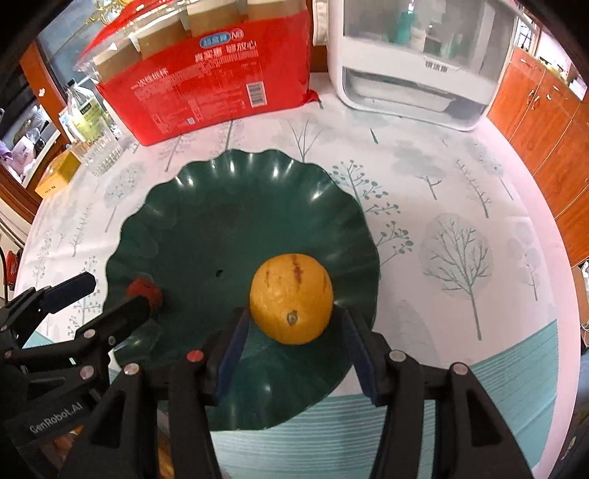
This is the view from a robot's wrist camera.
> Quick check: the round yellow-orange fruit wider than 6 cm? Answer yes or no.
no
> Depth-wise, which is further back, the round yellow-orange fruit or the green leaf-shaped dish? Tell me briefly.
Farther: the green leaf-shaped dish
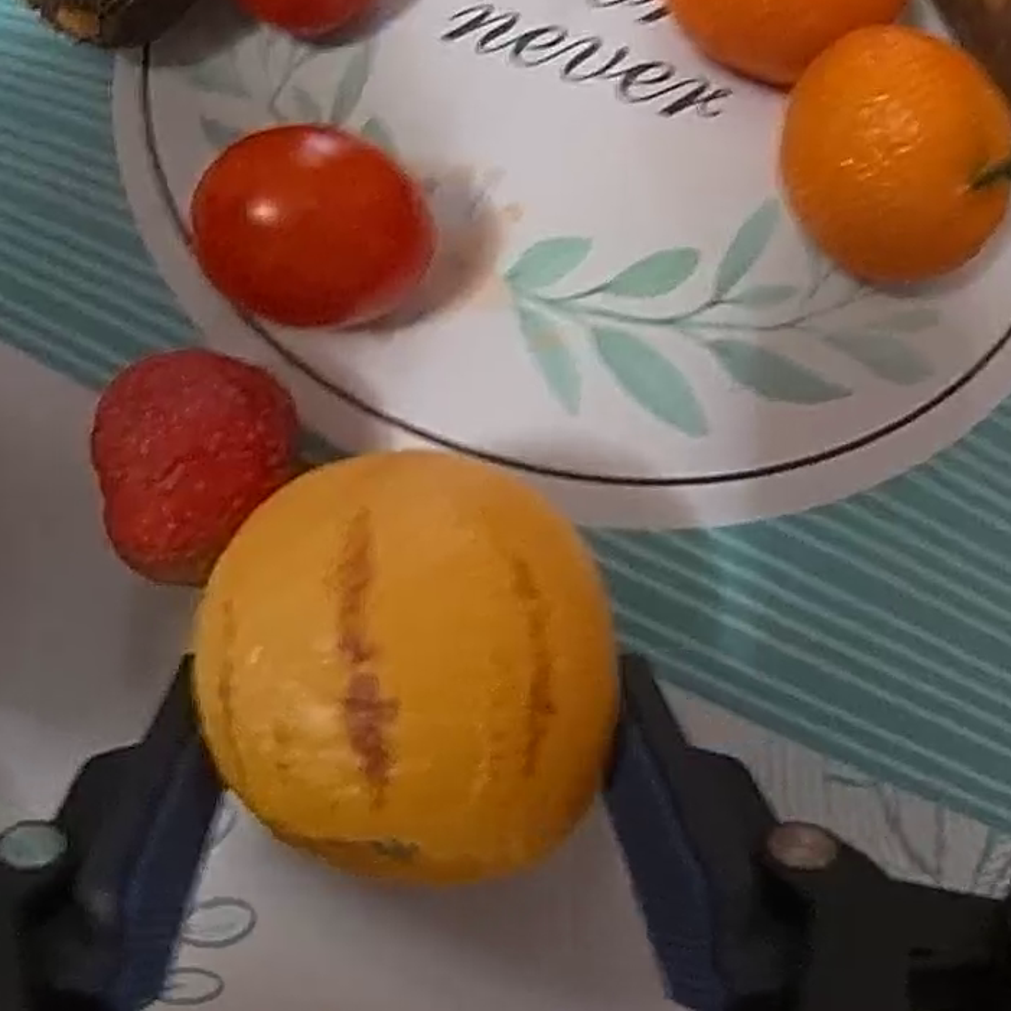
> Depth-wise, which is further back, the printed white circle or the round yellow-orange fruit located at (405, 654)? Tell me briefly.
Farther: the printed white circle
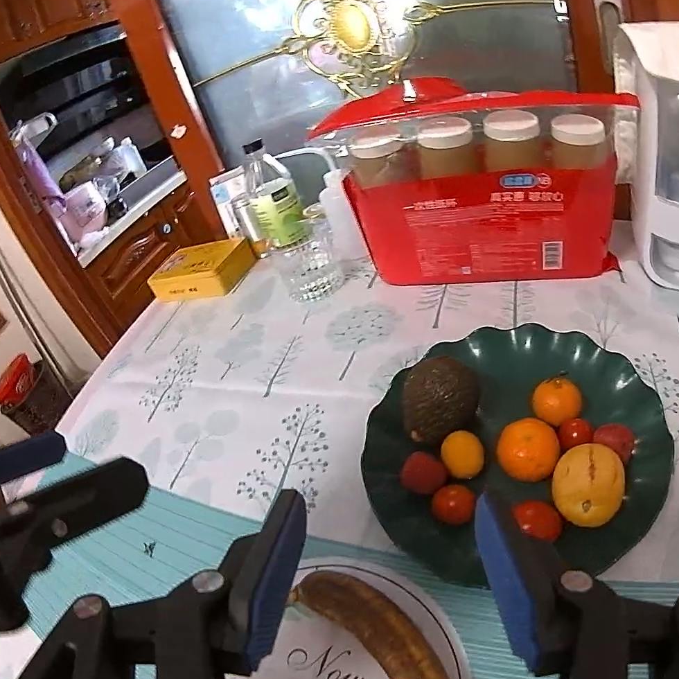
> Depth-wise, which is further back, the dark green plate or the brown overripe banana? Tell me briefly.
Farther: the dark green plate
